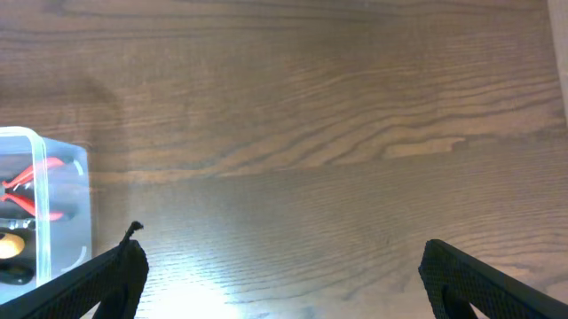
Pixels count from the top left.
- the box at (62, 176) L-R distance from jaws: left: 27.8 cm
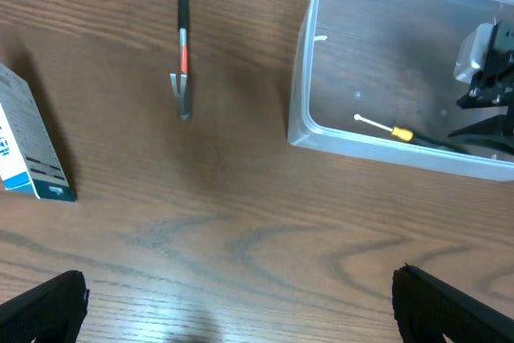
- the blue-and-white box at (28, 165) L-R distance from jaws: left: 18.1 cm
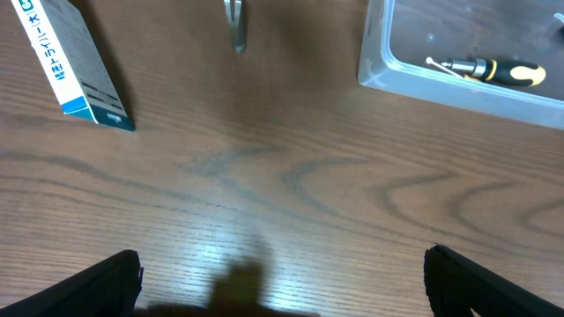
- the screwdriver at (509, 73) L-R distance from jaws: right: 27.3 cm
